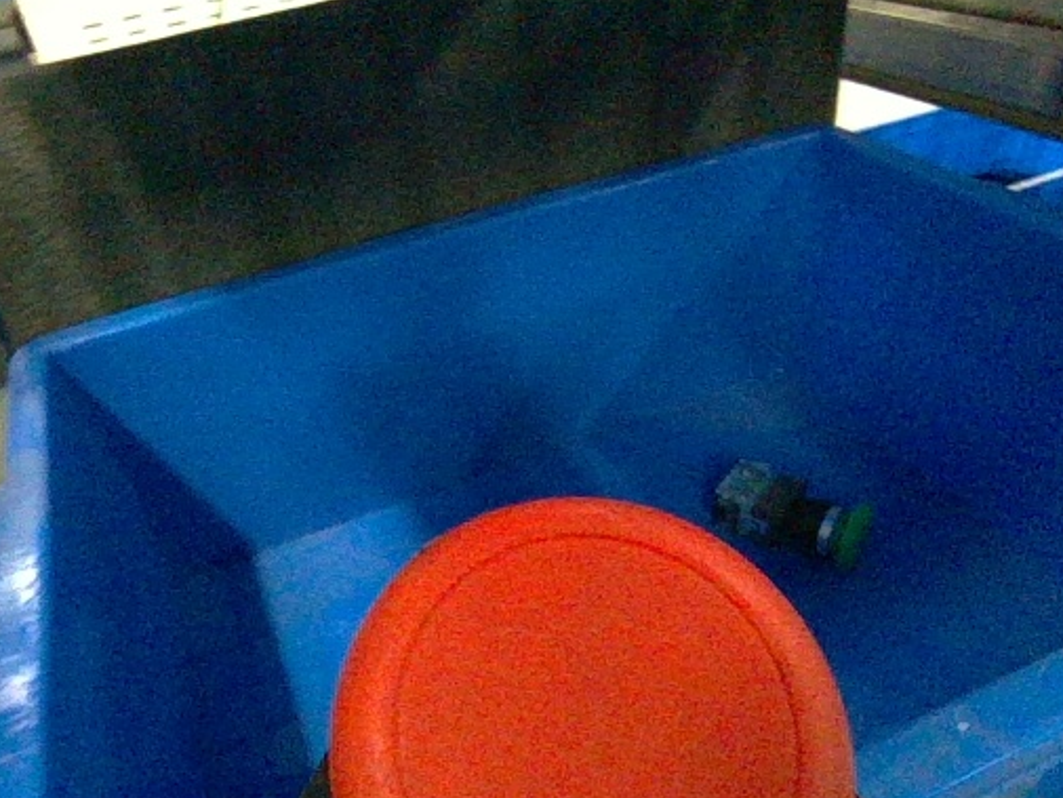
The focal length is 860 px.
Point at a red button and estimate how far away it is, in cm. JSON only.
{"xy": [592, 752], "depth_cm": 6.4}
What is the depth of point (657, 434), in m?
0.546
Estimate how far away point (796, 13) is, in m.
0.467
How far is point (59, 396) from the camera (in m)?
0.379
